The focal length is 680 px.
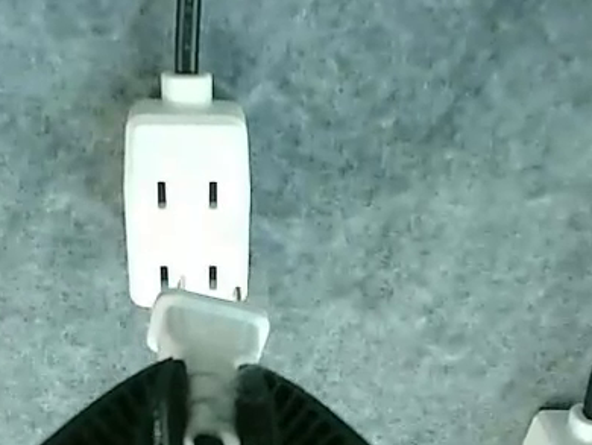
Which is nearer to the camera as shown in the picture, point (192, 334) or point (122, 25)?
point (192, 334)

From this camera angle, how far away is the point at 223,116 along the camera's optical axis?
154 mm

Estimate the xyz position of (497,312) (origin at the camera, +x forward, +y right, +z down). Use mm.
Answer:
(204, 59, 26)

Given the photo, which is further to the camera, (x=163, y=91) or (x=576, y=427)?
(x=576, y=427)

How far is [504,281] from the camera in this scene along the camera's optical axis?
200 millimetres

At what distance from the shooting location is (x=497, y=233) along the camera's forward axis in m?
0.19

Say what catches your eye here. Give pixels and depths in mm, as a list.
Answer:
- white outlet block (187, 201): 157 mm
- white plug (207, 331): 133 mm

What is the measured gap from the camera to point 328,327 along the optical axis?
0.20 metres

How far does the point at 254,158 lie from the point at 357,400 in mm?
84

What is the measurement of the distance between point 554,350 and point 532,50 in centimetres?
9.1

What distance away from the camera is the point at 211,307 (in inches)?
5.31

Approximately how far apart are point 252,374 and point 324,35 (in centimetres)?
8.5

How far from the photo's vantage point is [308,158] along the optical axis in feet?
0.58

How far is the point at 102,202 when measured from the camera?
0.17m

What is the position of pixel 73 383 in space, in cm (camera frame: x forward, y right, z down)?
(19.3, -6.4, 4.6)

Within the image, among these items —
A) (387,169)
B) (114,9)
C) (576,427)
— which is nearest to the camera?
(114,9)

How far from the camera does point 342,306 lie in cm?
19.5

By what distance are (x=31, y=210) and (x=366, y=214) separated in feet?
0.29
